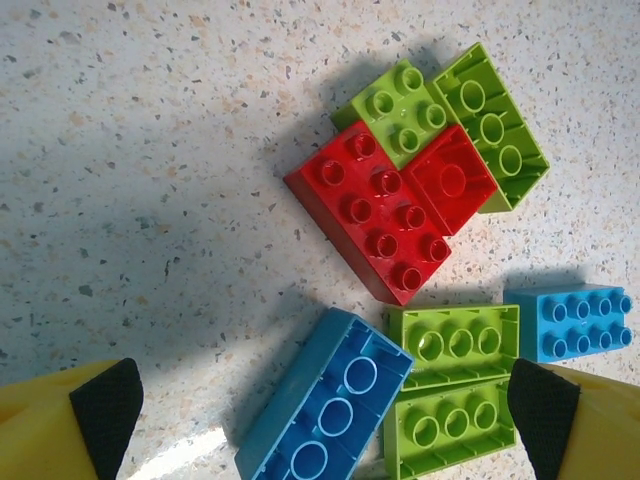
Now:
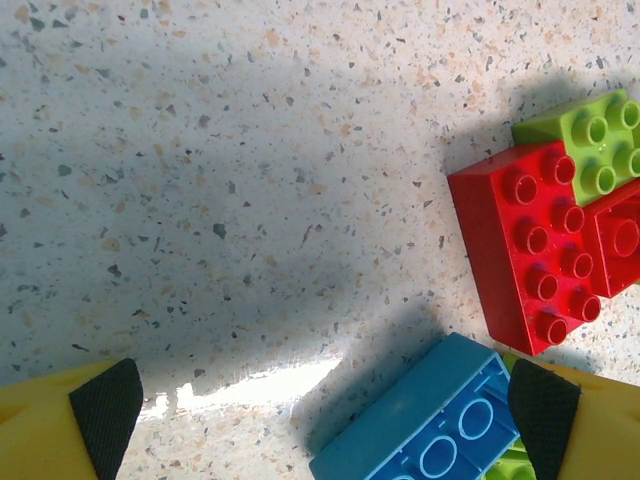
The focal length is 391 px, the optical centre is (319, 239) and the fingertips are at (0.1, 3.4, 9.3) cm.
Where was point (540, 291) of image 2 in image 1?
[381, 251]
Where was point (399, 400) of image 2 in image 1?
[292, 379]
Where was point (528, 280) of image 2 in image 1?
[369, 245]
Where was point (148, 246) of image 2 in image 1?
[24, 324]
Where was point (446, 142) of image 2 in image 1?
[271, 150]
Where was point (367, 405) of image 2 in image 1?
[275, 392]
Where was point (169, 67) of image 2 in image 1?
out of view
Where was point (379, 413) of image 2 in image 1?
[279, 395]
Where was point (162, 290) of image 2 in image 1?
[50, 356]
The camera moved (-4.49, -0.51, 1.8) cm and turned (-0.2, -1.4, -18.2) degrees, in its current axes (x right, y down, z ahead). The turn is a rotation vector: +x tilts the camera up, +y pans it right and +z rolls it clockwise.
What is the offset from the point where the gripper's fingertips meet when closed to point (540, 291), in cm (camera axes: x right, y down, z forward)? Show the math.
Match in image 1: (381, 251)
Lens distortion: small
Corrected for the turn = (381, 251) rotated by (0.2, 1.4, 18.2) degrees = (384, 270)
Disparity in x = 384 - 540 = -156 px
Pixels from centre = 384 - 319 = 65 px
Depth = (focal length × move right - pixels from centre × move ahead) / disparity = (391 × (-4.49) - 65 × 1.8) / (-156) = (-1755.59 - 117) / (-156) = -1872.59 / (-156) = 12.0 cm
Right of the camera = (x - centre x) × depth / focal length = (540 - 319) × 12.0 / 391 = 6.8 cm
Down from the camera = (y - centre y) × depth / focal length = (291 - 239) × 12.0 / 391 = 1.6 cm
From the fingertips = (right, down, depth) - fingertips = (6.8, 1.6, 12.0) - (0.1, 3.4, 9.3) = (6.7, -1.8, 2.7) cm
Between the fingers? no
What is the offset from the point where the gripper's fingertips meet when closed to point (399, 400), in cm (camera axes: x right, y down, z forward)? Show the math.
Match in image 1: (292, 379)
Lens distortion: small
Corrected for the turn = (292, 379) rotated by (0.2, 1.4, 18.2) degrees = (259, 363)
Disparity in x = 259 - 399 = -140 px
Pixels from centre = 259 - 319 = -60 px
Depth = (focal length × move right - pixels from centre × move ahead) / disparity = (391 × (-4.49) - (-60) × 1.8) / (-140) = (-1755.59 - (-108)) / (-140) = -1647.59 / (-140) = 11.8 cm
Right of the camera = (x - centre x) × depth / focal length = (399 - 319) × 11.8 / 391 = 2.4 cm
Down from the camera = (y - centre y) × depth / focal length = (400 - 239) × 11.8 / 391 = 4.9 cm
From the fingertips = (right, down, depth) - fingertips = (2.4, 4.9, 11.8) - (0.1, 3.4, 9.3) = (2.3, 1.5, 2.5) cm
Between the fingers? no
